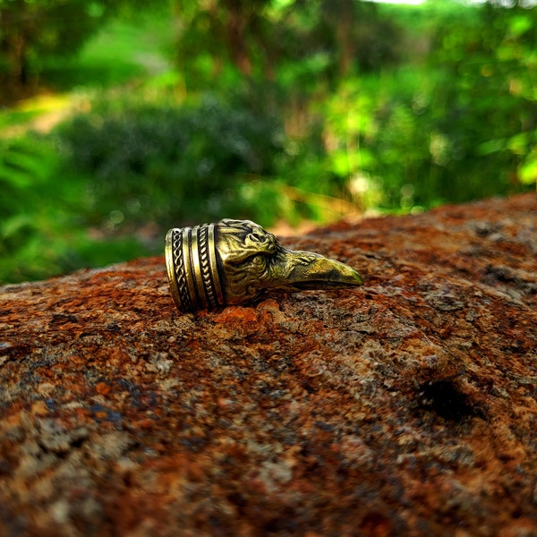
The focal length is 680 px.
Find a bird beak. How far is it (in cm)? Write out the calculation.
Pixel: (311, 272)
Endpoints: (271, 268), (362, 279)
Span in the image = √((362 - 271)² + (279 - 268)²) = 92 px
Actual span ≈ 1.5 cm
Distance = focal length × actual span / span in the image = 680 × 1.5 / 92 = 11.1 cm
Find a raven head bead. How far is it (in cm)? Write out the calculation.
Pixel: (242, 265)
Endpoints: (166, 261), (360, 276)
Span in the image = √((360 - 166)² + (276 - 261)²) = 195 px
Actual span ≈ 3.1 cm
Distance = focal length × actual span / span in the image = 680 × 3.1 / 195 = 10.8 cm
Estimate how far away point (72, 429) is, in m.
0.087
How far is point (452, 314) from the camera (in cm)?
11.4
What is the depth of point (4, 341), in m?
0.105
